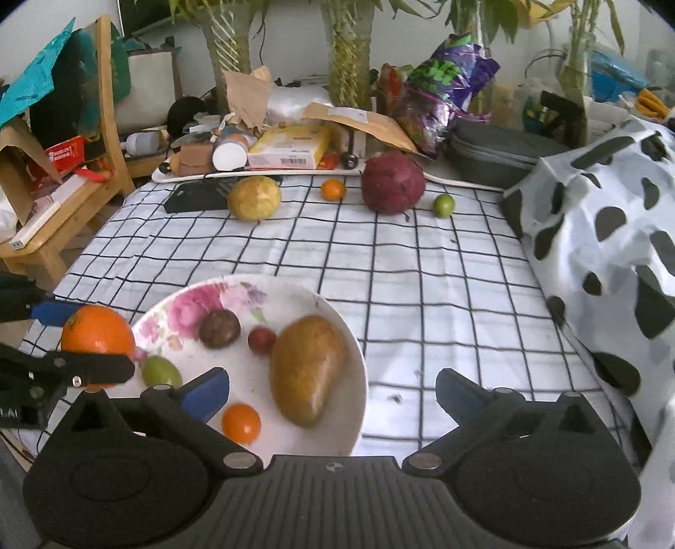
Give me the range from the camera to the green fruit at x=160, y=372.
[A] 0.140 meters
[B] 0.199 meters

[B] 0.199 meters

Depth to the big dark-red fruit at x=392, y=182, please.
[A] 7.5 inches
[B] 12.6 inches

[B] 12.6 inches

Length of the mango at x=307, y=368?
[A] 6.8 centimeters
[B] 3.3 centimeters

[A] 6.8 centimeters

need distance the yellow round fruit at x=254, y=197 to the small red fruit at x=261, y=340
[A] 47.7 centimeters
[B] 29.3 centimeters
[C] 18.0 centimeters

[C] 18.0 centimeters

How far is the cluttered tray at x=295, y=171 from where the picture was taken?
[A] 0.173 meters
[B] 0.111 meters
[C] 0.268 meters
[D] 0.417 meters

[D] 0.417 meters

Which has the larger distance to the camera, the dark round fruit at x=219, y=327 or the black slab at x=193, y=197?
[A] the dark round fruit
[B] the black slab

[B] the black slab

